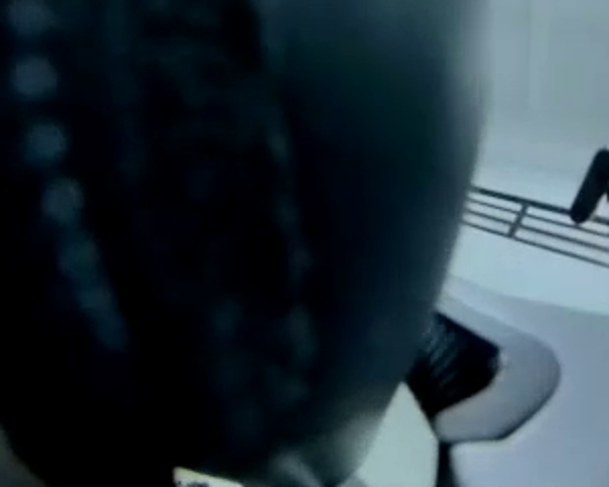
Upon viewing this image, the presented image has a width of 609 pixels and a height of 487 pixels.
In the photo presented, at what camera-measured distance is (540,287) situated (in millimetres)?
1340

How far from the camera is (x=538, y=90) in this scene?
2.89 meters

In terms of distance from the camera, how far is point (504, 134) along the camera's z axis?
340.7 centimetres

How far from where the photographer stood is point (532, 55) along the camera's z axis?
8.941ft

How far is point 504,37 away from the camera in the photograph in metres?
2.81

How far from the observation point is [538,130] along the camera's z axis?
3.12m
